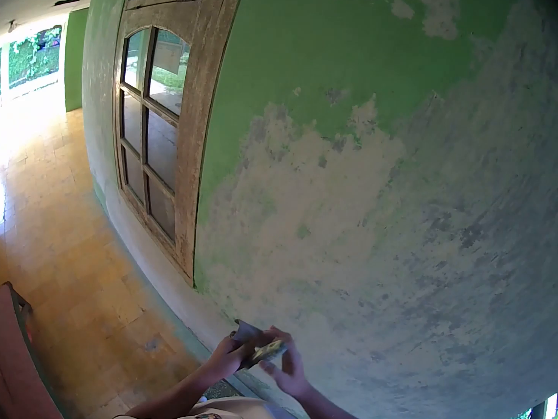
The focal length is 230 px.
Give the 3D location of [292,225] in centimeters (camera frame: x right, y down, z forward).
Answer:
(2.7, 3.1, 45.6)

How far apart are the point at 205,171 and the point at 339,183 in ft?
1.151

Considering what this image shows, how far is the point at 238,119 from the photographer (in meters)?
0.428

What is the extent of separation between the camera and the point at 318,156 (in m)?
0.361

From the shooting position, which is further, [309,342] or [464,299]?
[309,342]

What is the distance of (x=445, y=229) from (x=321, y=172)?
217mm

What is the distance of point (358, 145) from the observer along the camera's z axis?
1.031ft

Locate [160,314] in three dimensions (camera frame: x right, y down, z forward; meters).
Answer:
(-0.938, 0.834, 1.540)

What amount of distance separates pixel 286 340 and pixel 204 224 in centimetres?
41.5

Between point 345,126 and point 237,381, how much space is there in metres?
1.740

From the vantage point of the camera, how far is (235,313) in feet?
2.618

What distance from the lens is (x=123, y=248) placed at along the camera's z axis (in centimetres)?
184.5

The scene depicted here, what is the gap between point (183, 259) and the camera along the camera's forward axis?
2.967ft

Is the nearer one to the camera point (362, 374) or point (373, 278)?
point (373, 278)

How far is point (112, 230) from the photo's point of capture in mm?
1938

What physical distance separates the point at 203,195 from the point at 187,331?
140.5 cm

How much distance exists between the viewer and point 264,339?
0.405 m

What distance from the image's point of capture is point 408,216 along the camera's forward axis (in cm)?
30.7

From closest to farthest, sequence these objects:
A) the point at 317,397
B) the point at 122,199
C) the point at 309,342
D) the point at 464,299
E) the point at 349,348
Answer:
the point at 464,299, the point at 317,397, the point at 349,348, the point at 309,342, the point at 122,199

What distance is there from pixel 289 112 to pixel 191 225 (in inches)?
20.60

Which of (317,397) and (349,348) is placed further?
(349,348)

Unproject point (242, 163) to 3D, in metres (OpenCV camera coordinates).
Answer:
(-0.076, -0.096, 0.472)

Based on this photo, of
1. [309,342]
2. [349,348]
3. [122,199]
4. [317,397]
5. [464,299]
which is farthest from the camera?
[122,199]
